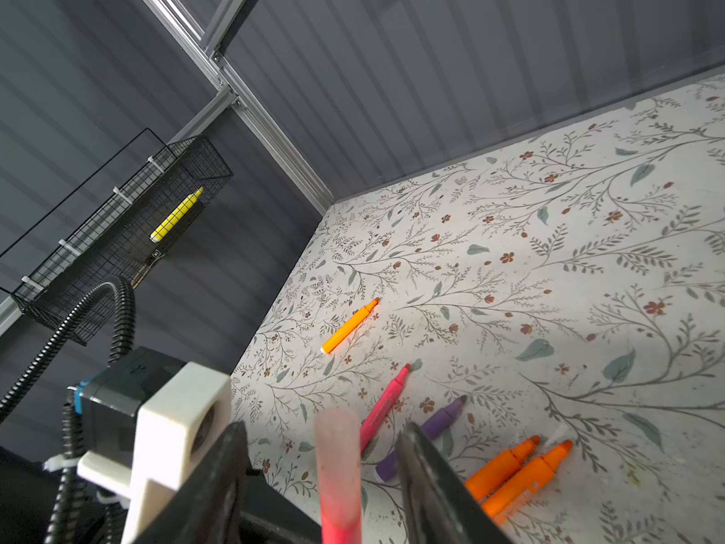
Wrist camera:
the pink pen at pixel <384, 405> depth (from camera) (cm): 37
the lone orange pen at pixel <348, 325> depth from viewpoint (cm): 49
closer: the surface at <254, 464> or the surface at <664, 368>: surface at <664, 368>
nearest to cam (the surface at <605, 113>|the surface at <261, 282>): surface at <605, 113>
shallower of the surface at <579, 429> and the surface at <41, 66>: surface at <579, 429>
the surface at <1, 455> camera distance (cm): 12
est. distance the lone orange pen at pixel <348, 325> to the pink pen at pixel <384, 405> (cm): 15
